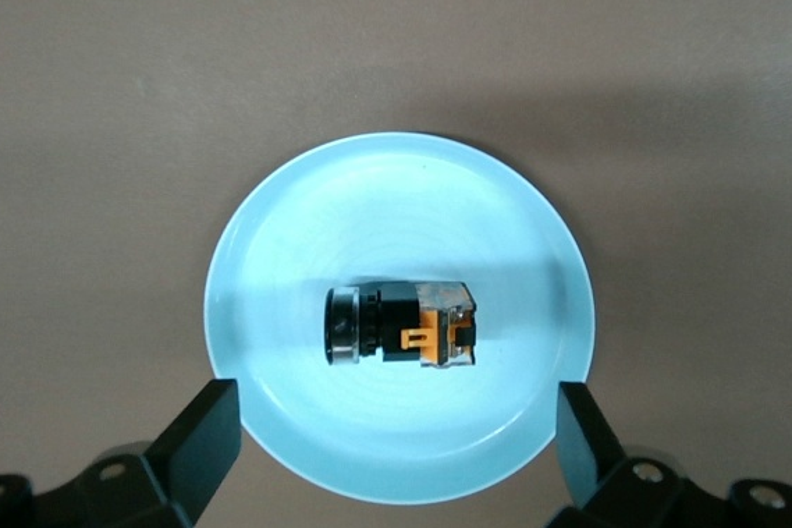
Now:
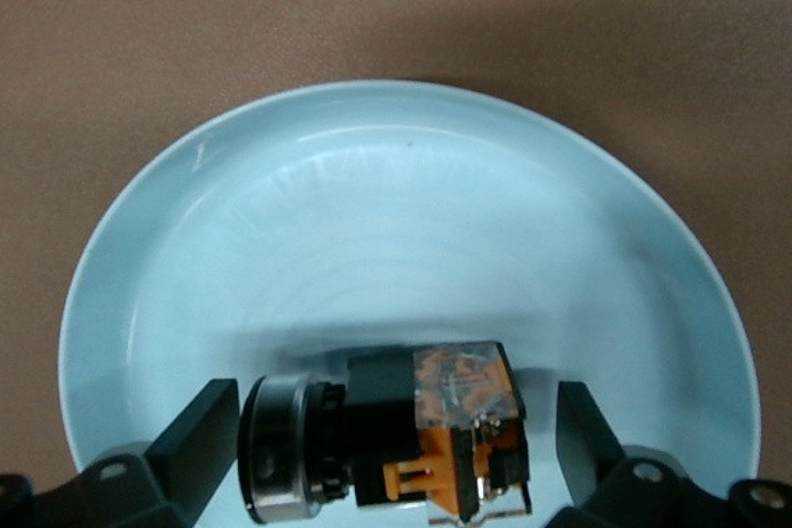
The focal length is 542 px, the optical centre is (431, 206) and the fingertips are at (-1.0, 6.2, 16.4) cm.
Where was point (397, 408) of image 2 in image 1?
[409, 302]
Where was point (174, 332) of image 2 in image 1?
[273, 265]
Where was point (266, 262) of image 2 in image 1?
[333, 227]
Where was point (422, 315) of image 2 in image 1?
[420, 263]
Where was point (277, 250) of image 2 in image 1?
[341, 220]
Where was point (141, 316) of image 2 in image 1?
[256, 255]
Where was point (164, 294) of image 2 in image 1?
[271, 243]
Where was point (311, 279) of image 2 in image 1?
[358, 238]
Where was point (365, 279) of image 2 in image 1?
[390, 240]
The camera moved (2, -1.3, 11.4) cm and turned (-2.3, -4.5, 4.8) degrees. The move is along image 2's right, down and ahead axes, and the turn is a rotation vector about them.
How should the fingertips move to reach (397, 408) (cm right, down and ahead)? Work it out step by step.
Match in image 1: (409, 302)
Lens distortion: small
Corrected for the turn = (409, 302) rotated by (2.3, 4.5, -4.8) degrees = (459, 279)
Parallax in y = 279 − 408 = -129 px
Pixels from centre = 279 − 206 = 73 px
Depth = (focal length × move down − pixels from centre × move ahead) ÷ parallax = (542 × (-1.3) − 73 × 11.4) ÷ (-129) = (-704.6 − 832.2) ÷ (-129) = -1536.8 ÷ (-129) = 11.9 cm
Right of the camera = (x − centre x) × depth ÷ focal length = (397 − 431) × 11.9 ÷ 542 = -0.7 cm
Down from the camera = (y − centre y) × depth ÷ focal length = (408 − 206) × 11.9 ÷ 542 = 4.4 cm
From the fingertips = (right, down, depth) − fingertips = (-0.7, 4.4, 11.9) − (-1.0, 6.2, 16.4) = (0.3, -1.8, -4.5) cm
Between the fingers? no
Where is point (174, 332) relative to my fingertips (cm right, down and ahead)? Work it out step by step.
Match in image 1: (273, 265)
Lens distortion: small
Corrected for the turn = (273, 265) rotated by (2.3, 4.5, -4.8) degrees = (323, 253)
Parallax in x = 323 − 174 = 149 px
Pixels from centre = 323 − 431 = -108 px
Depth = (focal length × move right − pixels from centre × move ahead) ÷ parallax = (542 × 2 − (-108) × 11.4) ÷ 149 = (1084 − (-1231.2)) ÷ 149 = 2315.2 ÷ 149 = 15.5 cm
Right of the camera = (x − centre x) × depth ÷ focal length = (174 − 431) × 15.5 ÷ 542 = -7.3 cm
Down from the camera = (y − centre y) × depth ÷ focal length = (332 − 206) × 15.5 ÷ 542 = 3.6 cm
From the fingertips = (right, down, depth) − fingertips = (-7.3, 3.6, 15.5) − (-1.0, 6.2, 16.4) = (-6.3, -2.6, -0.9) cm
Between the fingers? no
